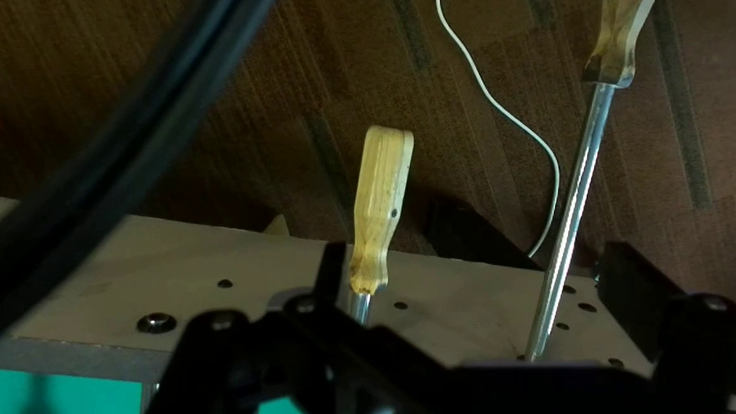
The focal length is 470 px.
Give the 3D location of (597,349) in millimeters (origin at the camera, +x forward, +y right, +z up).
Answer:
(444, 222, -137)

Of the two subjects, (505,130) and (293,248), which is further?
(505,130)

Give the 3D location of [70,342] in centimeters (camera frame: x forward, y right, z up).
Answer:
(33.2, -20.6, -9.4)

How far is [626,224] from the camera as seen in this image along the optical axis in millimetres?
1293

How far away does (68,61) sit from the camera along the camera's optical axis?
3.597 feet

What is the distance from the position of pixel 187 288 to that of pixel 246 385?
0.355m

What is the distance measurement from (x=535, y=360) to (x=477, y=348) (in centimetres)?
5.0

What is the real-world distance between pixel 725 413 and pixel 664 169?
1.418 m

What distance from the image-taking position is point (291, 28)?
3.669ft

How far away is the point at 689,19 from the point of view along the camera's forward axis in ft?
3.841

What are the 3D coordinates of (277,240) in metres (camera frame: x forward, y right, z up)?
(0.605, -0.116, -0.043)

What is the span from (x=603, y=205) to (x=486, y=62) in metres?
0.519

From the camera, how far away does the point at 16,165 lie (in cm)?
114.1

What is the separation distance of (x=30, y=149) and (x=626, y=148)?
1500mm

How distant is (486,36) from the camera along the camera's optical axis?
115.2 cm

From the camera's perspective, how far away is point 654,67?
1.194 metres

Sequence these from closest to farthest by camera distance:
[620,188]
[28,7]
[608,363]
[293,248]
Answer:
1. [608,363]
2. [293,248]
3. [28,7]
4. [620,188]

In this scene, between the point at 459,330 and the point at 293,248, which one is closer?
the point at 459,330

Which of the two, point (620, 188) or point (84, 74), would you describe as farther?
point (620, 188)

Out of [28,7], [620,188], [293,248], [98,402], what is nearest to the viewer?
[98,402]

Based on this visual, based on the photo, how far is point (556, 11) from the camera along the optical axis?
114.8 centimetres

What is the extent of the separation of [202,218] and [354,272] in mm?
947

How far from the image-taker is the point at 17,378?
458mm
